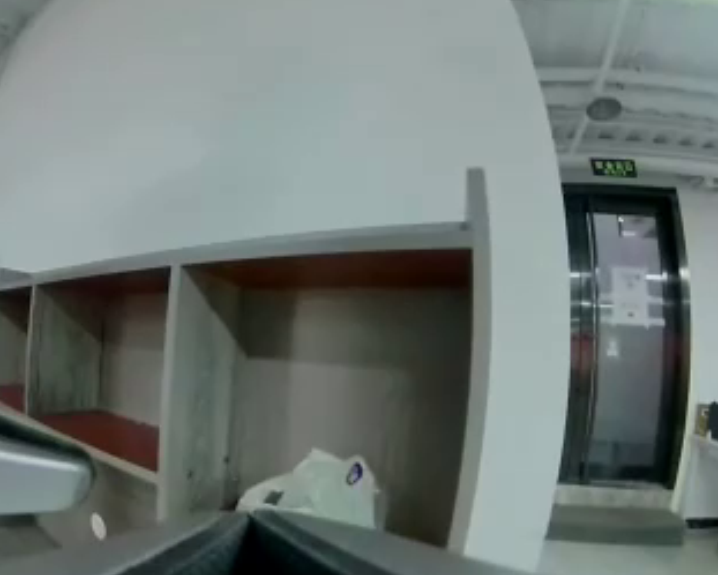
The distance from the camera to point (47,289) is 0.374 meters.
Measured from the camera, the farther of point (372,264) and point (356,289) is point (356,289).
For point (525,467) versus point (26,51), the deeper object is point (26,51).
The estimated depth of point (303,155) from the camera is 0.426 meters.
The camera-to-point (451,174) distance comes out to 0.376 meters.
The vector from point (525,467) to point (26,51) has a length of 2.054 meters.
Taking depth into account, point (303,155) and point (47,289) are 0.412 meters apart.
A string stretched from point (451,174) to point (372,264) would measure 0.165 meters.
